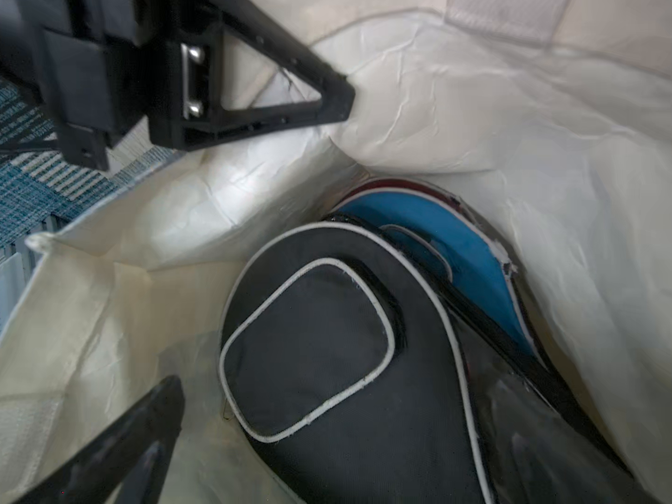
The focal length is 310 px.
- how far till the fingertips are even with the blue cover at column 452, row 236
(in inches) Answer in a sentence.
- The remaining forward travel before the fingers are even with the blue cover at column 452, row 236 is 5.9 inches.
- Is the black paddle cover at column 333, row 343 beyond where the jaws end up after a 7.9 inches advance along their pointing direction?
- No.
- Relative to my fingertips, how far to the side is the blue cover at column 452, row 236 (inches)? Answer in a sentence.
- Measured left/right from the fingertips, the blue cover at column 452, row 236 sits 3.4 inches right.
- Can you confirm the jaws are lined up with the black paddle cover at column 333, row 343 to within 2 inches?
- No.
